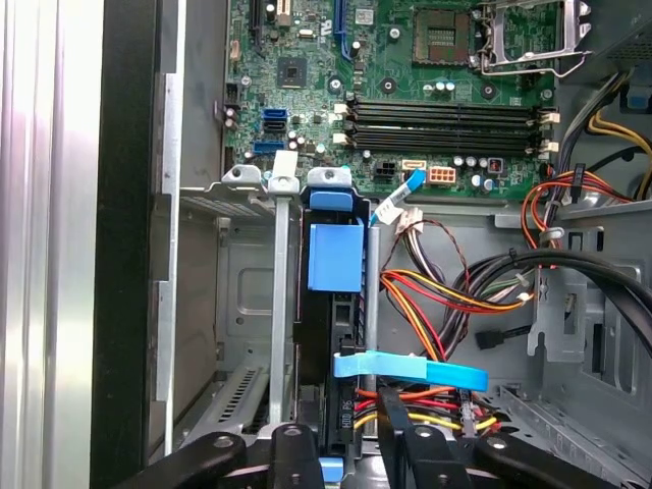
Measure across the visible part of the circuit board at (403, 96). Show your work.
Actual span ~ 24.1 cm
Endpoints: (227, 92), (553, 101)
Span in the image = sqrt((553 - 227)**2 + (101 - 92)**2) = 326 px
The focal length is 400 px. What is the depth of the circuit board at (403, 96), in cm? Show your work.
Depth = focal length * actual span / span in the image = 400 * 24.1 / 326 = 29.6 cm
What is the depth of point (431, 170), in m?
0.29
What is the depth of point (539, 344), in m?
0.27
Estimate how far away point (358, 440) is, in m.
0.17
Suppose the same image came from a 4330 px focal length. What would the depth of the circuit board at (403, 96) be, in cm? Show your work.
Depth = focal length * actual span / span in the image = 4330 * 24.1 / 326 = 320.1 cm
